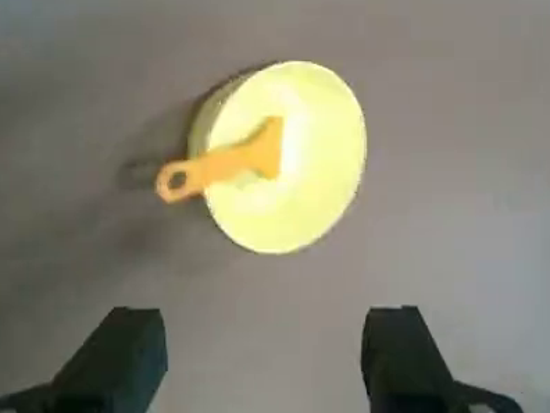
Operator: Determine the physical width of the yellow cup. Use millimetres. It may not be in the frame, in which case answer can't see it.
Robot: Probably around 118 mm.
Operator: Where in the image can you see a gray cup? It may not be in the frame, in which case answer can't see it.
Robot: can't see it
